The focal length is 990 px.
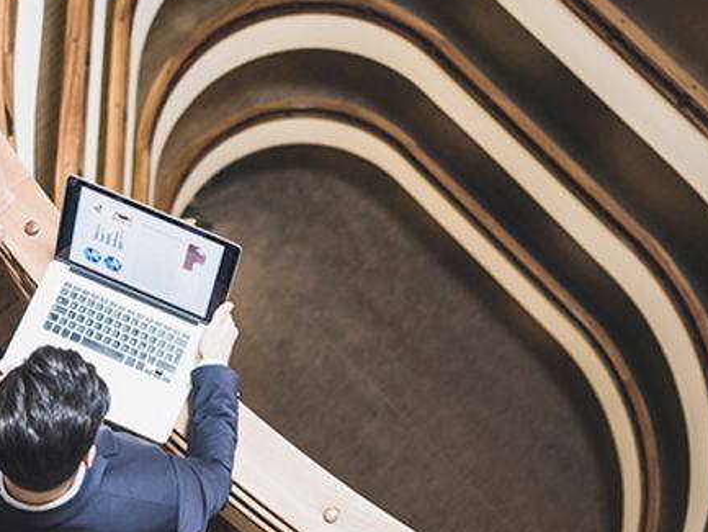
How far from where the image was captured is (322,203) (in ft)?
25.5

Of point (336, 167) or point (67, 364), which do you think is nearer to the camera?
point (67, 364)

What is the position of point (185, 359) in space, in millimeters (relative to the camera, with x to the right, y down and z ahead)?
(-452, 250, 2616)

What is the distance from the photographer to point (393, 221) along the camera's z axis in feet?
25.6

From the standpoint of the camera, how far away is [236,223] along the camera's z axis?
7.57 m

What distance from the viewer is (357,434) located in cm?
700

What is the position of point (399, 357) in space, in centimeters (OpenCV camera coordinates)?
(33, 68, 728)

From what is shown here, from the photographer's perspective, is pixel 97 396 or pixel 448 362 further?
pixel 448 362

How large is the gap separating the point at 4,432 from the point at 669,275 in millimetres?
5300

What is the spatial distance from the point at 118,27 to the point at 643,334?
4.13m

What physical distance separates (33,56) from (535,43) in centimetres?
344

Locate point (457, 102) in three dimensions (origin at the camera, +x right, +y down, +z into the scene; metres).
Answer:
(0.72, -1.14, 6.99)

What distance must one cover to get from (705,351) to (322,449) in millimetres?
2602

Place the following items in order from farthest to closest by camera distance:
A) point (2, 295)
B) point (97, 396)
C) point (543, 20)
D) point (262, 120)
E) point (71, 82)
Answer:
point (262, 120) > point (543, 20) > point (71, 82) > point (2, 295) > point (97, 396)

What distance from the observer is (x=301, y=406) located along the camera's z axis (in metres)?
6.98

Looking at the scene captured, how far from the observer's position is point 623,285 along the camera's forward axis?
691cm

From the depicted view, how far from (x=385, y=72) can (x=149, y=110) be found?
2.06 meters

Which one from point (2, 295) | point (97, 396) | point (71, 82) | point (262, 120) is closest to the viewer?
point (97, 396)

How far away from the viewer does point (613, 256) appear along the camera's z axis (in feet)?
22.4

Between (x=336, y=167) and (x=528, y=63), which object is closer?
(x=528, y=63)

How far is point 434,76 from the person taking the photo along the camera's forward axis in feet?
22.6

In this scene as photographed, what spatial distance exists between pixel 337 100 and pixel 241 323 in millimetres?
1821

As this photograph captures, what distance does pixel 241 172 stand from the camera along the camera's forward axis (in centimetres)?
767
